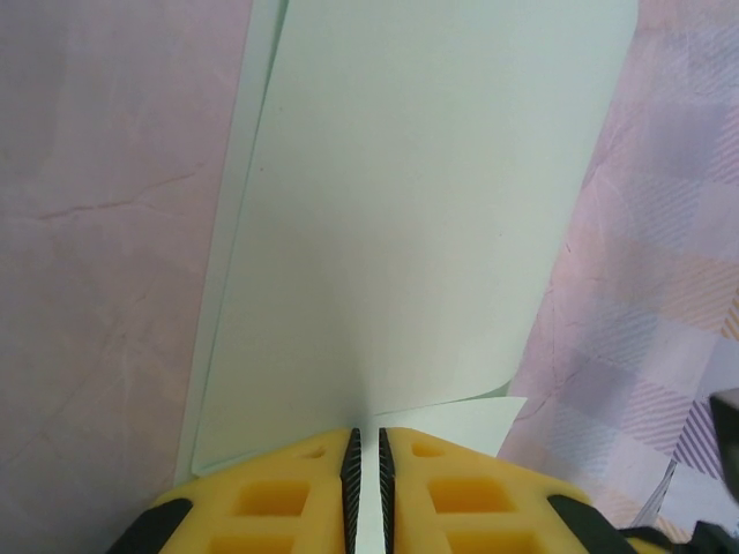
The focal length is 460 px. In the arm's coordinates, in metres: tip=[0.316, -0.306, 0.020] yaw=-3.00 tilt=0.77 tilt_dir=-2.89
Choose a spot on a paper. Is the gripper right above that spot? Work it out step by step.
Paper: pixel (430, 129)
Going straight down, the gripper lands at: (358, 443)
Offset right in the picture ≈ 0.017 m
Offset up in the picture ≈ 0.061 m
Picture right, in the arm's axes = (cos(yaw), sin(yaw)) = (cos(-3.00), sin(-3.00)) = (-0.990, -0.141)
Picture up, in the arm's axes = (-sin(yaw), cos(yaw)) = (0.141, -0.990)
Move = offset right * picture right + offset up * picture up = 0.017 * (-0.990, -0.141) + 0.061 * (0.141, -0.990) = (-0.008, -0.063) m
Target = tip + move = (0.316, -0.306) + (-0.008, -0.063) = (0.308, -0.369) m
Distance to move = sqrt((-0.008)^2 + (-0.063)^2) = 0.064 m
Lined up (within 0.02 m)? 0.064 >= 0.02, so no
